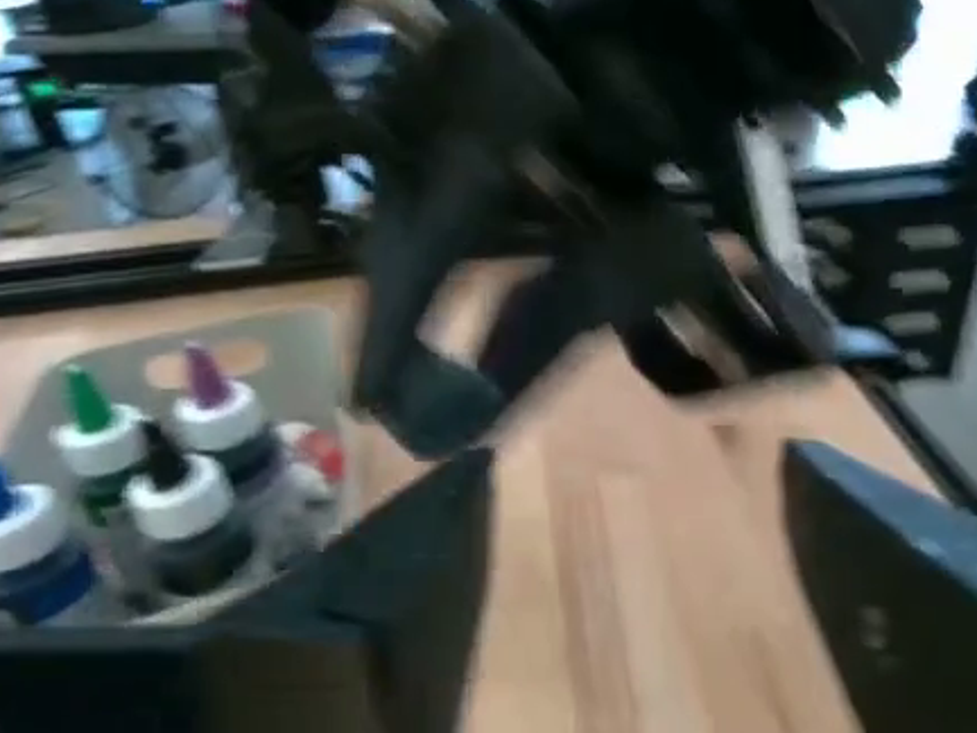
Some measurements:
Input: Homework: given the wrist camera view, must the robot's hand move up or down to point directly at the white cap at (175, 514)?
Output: Down
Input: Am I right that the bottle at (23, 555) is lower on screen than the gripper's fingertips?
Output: Yes
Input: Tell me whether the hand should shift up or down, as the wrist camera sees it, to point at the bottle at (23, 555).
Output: Down
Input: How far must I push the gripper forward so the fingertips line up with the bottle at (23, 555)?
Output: 0.098 metres
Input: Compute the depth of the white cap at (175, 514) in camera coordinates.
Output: 0.237 metres
